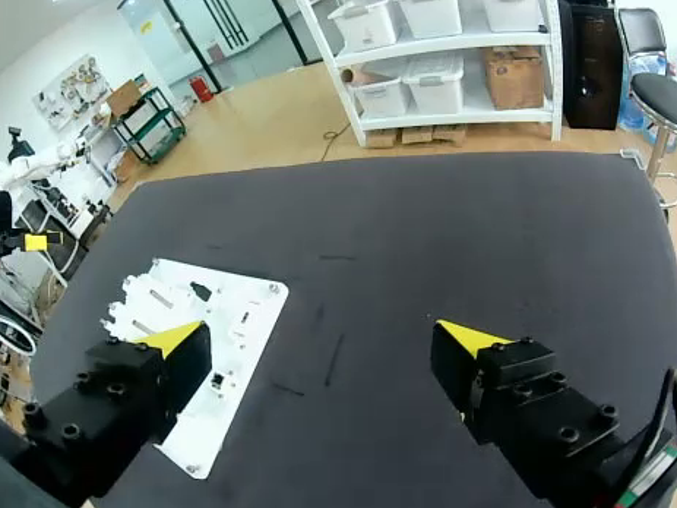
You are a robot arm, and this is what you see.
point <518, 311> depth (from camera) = 251 mm
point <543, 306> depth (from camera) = 242 mm
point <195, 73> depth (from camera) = 3041 mm
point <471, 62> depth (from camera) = 1361 mm
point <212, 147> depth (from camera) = 2363 mm
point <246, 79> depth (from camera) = 3072 mm
